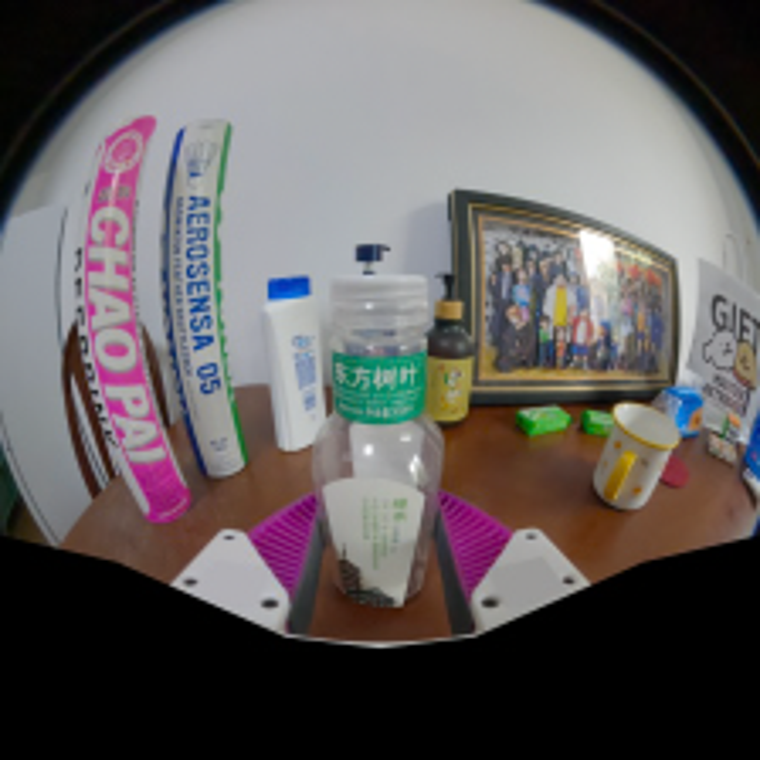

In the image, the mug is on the right.
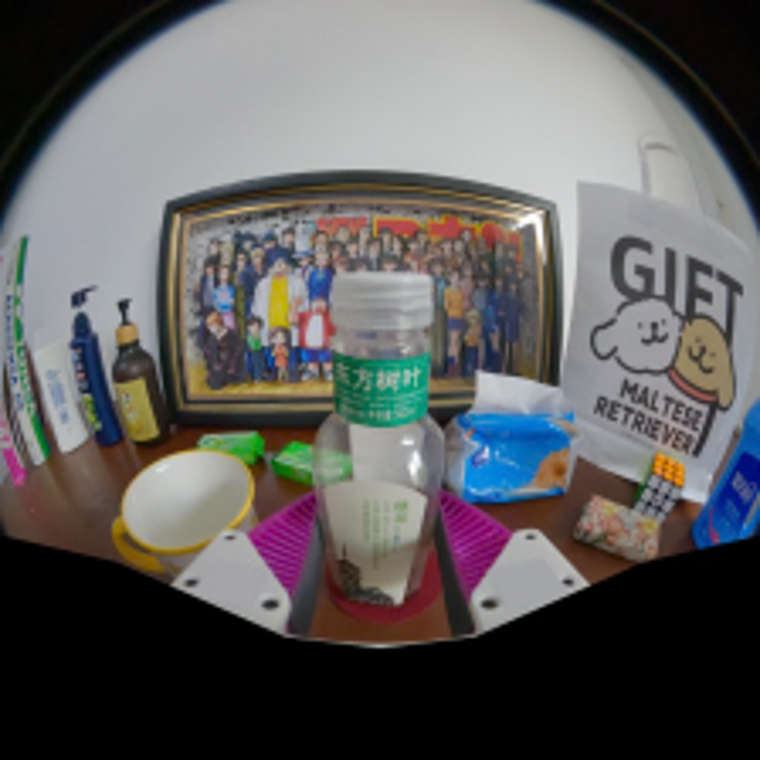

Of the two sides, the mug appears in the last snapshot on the left.
